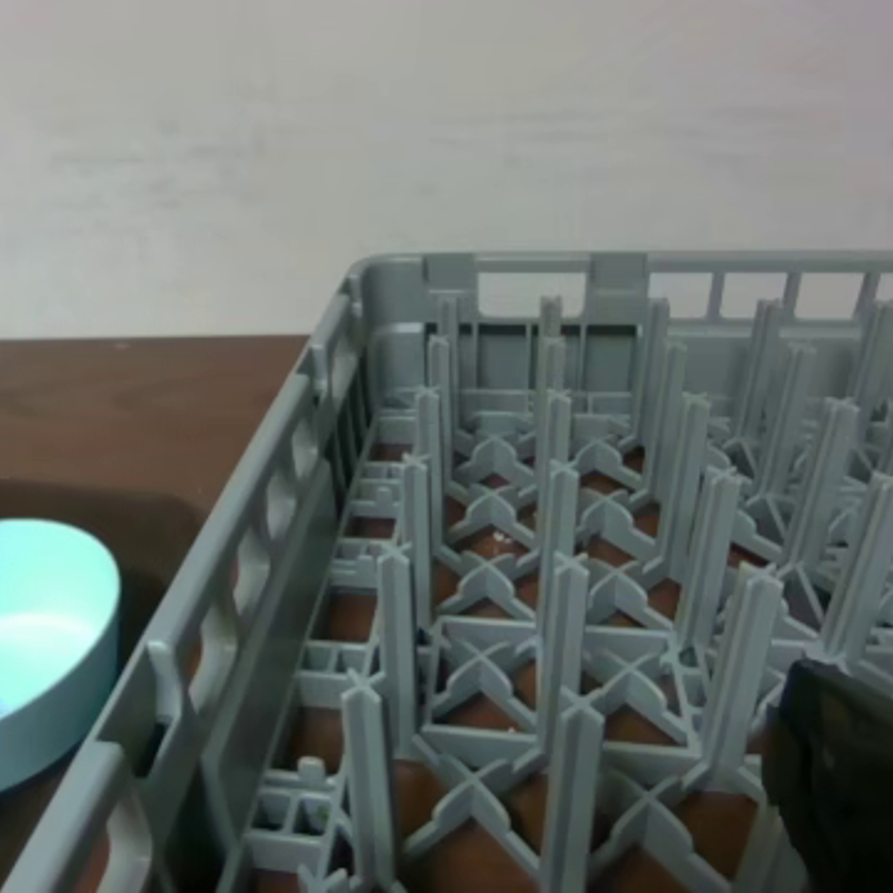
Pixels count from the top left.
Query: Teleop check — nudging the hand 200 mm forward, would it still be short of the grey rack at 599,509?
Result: Yes.
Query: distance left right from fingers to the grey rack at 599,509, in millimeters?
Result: 109 to the right
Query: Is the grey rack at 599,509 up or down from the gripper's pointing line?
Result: down
